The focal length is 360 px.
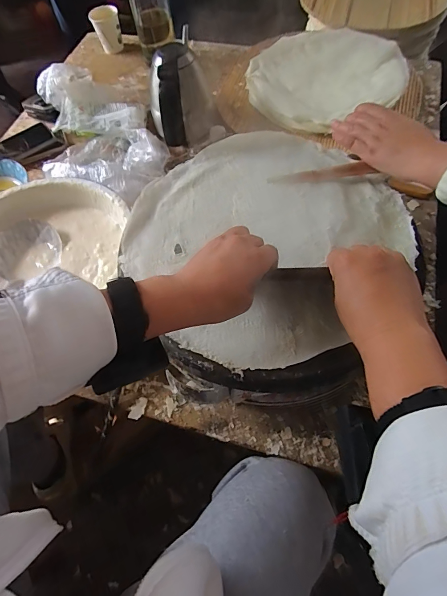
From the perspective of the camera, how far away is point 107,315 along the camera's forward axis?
10.59 inches

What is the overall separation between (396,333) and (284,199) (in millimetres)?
261

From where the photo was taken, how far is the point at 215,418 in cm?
49.6

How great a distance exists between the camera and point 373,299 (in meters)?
0.293

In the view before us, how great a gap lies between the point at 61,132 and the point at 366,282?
2.546 ft

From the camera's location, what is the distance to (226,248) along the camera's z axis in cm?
33.1

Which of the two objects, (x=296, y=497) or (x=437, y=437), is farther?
(x=296, y=497)

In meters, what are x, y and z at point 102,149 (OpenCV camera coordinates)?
(-0.242, -0.296, 0.713)

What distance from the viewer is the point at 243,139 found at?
52.5 cm

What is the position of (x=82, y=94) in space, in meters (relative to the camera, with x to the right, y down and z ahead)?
(-0.317, -0.456, 0.799)

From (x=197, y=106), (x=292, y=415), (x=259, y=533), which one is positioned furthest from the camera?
(x=197, y=106)

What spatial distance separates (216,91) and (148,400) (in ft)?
2.321

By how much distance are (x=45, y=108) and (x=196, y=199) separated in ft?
1.796

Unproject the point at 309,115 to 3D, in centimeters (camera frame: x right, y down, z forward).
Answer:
(17.4, -37.1, 72.5)

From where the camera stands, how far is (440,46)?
118.0 cm

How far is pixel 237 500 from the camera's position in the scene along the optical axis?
0.418 metres

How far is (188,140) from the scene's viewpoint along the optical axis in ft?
2.566

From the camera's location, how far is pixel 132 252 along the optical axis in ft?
1.501

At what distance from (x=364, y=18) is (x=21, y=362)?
1.158 metres

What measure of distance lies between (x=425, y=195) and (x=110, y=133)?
0.638 m

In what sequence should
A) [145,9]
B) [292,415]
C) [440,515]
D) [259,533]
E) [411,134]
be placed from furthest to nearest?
1. [145,9]
2. [292,415]
3. [411,134]
4. [259,533]
5. [440,515]

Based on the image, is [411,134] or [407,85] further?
[407,85]

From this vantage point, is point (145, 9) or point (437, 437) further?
point (145, 9)
